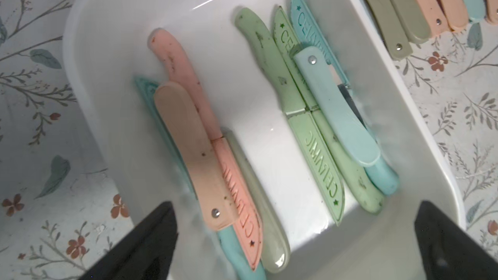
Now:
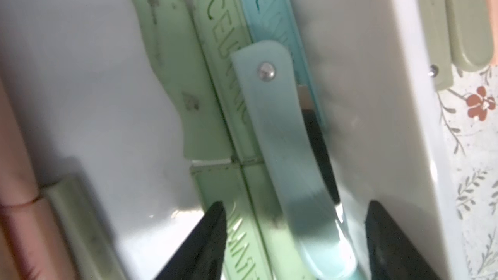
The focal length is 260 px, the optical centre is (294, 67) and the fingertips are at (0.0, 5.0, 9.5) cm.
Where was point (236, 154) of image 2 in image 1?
[307, 105]
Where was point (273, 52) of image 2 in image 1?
[313, 50]
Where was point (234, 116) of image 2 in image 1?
[302, 86]
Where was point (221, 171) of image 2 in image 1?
[302, 115]
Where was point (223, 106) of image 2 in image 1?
[296, 82]
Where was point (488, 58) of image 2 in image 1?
[428, 33]
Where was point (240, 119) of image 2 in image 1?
[306, 87]
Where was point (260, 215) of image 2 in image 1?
[326, 139]
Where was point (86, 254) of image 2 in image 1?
[244, 166]
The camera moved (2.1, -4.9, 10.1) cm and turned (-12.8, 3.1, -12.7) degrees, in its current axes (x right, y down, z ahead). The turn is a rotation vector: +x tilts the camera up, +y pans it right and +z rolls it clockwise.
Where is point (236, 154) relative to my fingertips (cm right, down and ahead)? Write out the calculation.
Same point in image 1: (307, 105)
Lens distortion: small
Without the rotation = (307, 105) rotated by (12.8, -3.1, 12.7) degrees = (291, 47)
Shift in y = 47 - 154 = -107 px
Pixels from centre = 47 - 67 = -20 px
Depth = (focal length × move down - pixels from centre × move ahead) / shift = (260 × (-4.9) - (-20) × 10.1) / (-107) = (-1274 - (-202)) / (-107) = -1072 / (-107) = 10.0 cm
Right of the camera = (x - centre x) × depth / focal length = (236 - 294) × 10.0 / 260 = -2.2 cm
Down from the camera = (y - centre y) × depth / focal length = (154 - 67) × 10.0 / 260 = 3.3 cm
Offset = (right, down, depth) - fingertips = (-2.2, 3.3, 10.0) - (0.0, 5.0, 9.5) = (-2.2, -1.7, 0.5) cm
Between the fingers? maybe
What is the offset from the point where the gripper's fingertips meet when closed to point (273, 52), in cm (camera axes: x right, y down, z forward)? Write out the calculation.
Same point in image 1: (313, 50)
Lens distortion: small
Without the rotation = (313, 50) rotated by (12.8, -3.1, 12.7) degrees = (309, -6)
Shift in y = -6 - 52 = -58 px
Pixels from centre = -6 - 67 = -73 px
Depth = (focal length × move down - pixels from centre × move ahead) / shift = (260 × (-4.9) - (-73) × 10.1) / (-58) = (-1274 - (-737.3)) / (-58) = -536.7 / (-58) = 9.3 cm
Right of the camera = (x - centre x) × depth / focal length = (273 - 294) × 9.3 / 260 = -0.8 cm
Down from the camera = (y - centre y) × depth / focal length = (52 - 67) × 9.3 / 260 = -0.5 cm
Offset = (right, down, depth) - fingertips = (-0.8, -0.5, 9.3) - (0.0, 5.0, 9.5) = (-0.8, -5.5, -0.2) cm
Between the fingers? no
